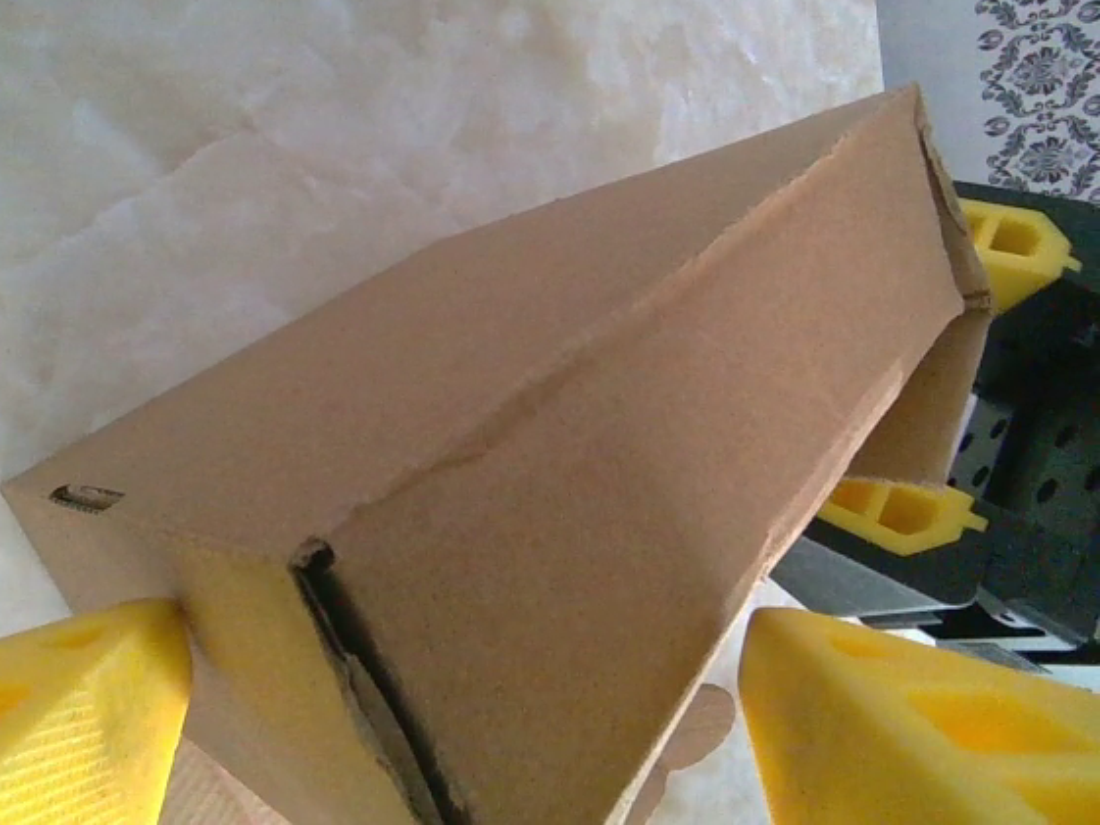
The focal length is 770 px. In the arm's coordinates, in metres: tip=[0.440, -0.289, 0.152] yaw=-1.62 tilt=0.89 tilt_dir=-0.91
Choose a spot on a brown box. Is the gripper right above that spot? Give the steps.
Brown box: pixel (461, 522)
Spot straight below the gripper: (466, 642)
Offset right in the picture ≈ -0.014 m
Offset up in the picture ≈ 0.017 m
Picture right, in the arm's axes = (cos(yaw), sin(yaw)) = (cos(-1.62), sin(-1.62)) = (-0.049, -0.999)
Picture up, in the arm's axes = (-sin(yaw), cos(yaw)) = (0.999, -0.049)
Move = offset right × picture right + offset up × picture up = -0.014 × (-0.049, -0.999) + 0.017 × (0.999, -0.049) = (0.018, 0.013) m
New position = tip + move = (0.440, -0.289) + (0.018, 0.013) = (0.458, -0.276) m
Distance to move = √(0.018² + 0.013²) = 0.022 m
Lined up (within 0.02 m)? 0.022 ≥ 0.02, so no
